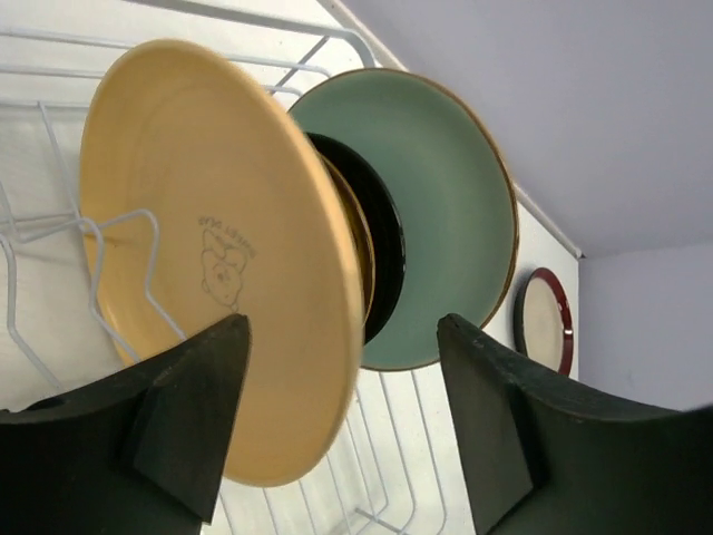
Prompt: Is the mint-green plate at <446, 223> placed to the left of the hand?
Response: No

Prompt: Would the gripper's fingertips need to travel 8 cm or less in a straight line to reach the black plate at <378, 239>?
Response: No

